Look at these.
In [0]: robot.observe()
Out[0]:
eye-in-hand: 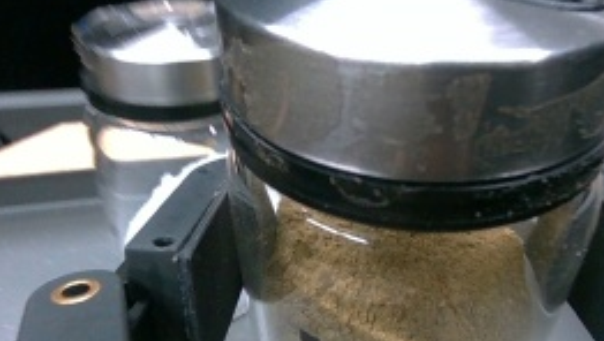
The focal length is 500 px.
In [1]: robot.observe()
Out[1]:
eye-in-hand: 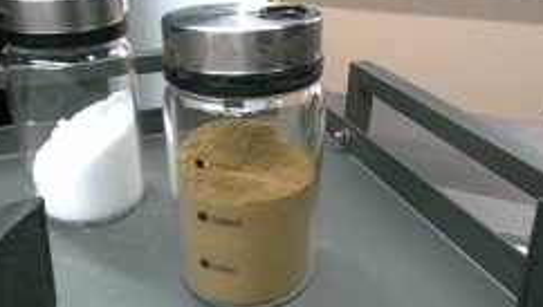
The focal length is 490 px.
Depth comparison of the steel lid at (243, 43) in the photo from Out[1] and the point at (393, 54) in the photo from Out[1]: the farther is the point at (393, 54) in the photo from Out[1].
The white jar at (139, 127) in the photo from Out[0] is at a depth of 17.7 centimeters.
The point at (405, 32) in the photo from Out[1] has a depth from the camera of 147.1 centimeters.
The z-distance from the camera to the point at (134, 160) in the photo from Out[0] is 18.3 centimeters.
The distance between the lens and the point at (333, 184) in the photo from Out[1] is 30.2 centimeters.
